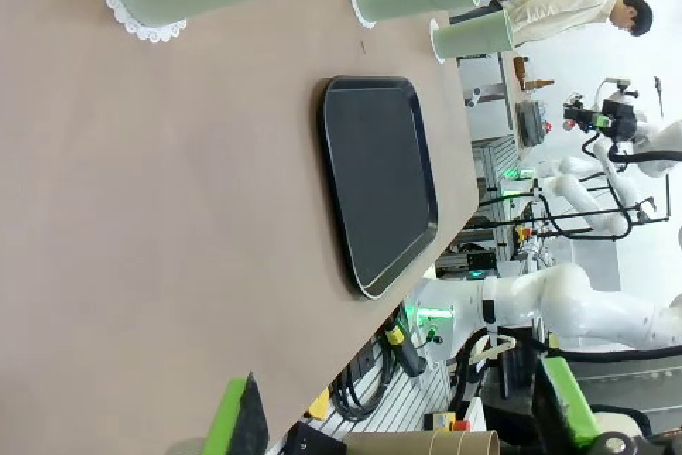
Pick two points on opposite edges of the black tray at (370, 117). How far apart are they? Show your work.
Actual size ≈ 27.7 cm
Edge pixels: (362, 78), (397, 276)
Apparent size = √((397 - 362)² + (276 - 78)²) = 201 px
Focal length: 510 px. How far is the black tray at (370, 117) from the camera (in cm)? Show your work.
Depth = focal length · actual size / apparent size = 510 · 27.7 / 201 = 70.3 cm
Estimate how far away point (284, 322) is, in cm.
44.5
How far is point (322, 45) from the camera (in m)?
0.593
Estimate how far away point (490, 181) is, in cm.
257.5
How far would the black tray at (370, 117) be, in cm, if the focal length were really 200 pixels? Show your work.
Depth = focal length · actual size / apparent size = 200 · 27.7 / 201 = 27.6 cm
